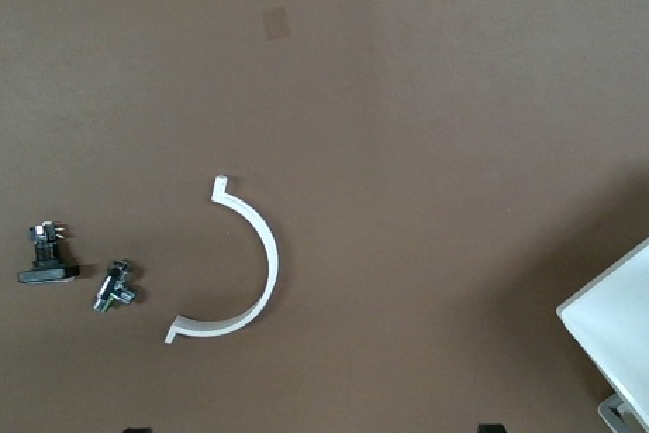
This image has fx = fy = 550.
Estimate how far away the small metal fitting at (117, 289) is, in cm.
62.9
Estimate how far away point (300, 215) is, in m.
0.597
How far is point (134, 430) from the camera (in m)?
0.144
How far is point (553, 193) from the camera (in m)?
0.596
